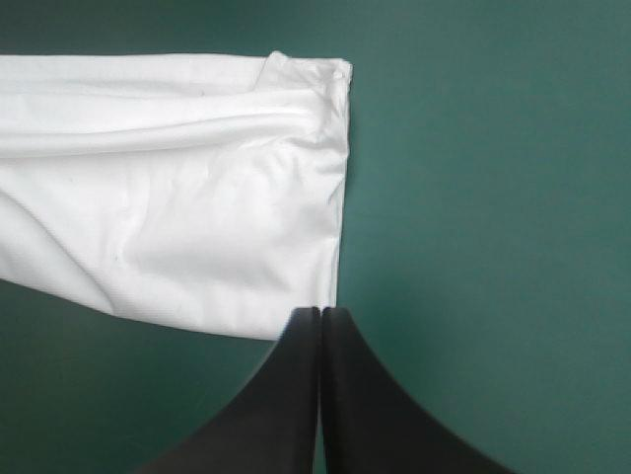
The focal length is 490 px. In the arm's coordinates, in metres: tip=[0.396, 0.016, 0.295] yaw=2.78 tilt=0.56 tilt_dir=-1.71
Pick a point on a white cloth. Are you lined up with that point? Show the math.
White cloth: at (172, 183)
Spot straight below the gripper: (356, 320)
Gap right in the image ≈ -0.134 m
Gap up in the image ≈ 0.095 m
Image right, in the arm's axes = (cos(yaw), sin(yaw)) = (cos(2.78), sin(2.78)) = (-0.935, 0.354)
Image up, in the arm's axes = (-sin(yaw), cos(yaw)) = (-0.354, -0.935)
Move = gap right * image right + gap up * image up = -0.134 * (-0.935, 0.354) + 0.095 * (-0.354, -0.935) = (0.092, -0.136) m
New position = tip + move = (0.396, 0.016) + (0.092, -0.136) = (0.488, -0.120) m
Distance to move = sqrt(0.092^2 + (-0.136)^2) = 0.164 m
Lined up (within 0.02 m)? 0.164 >= 0.02, so no
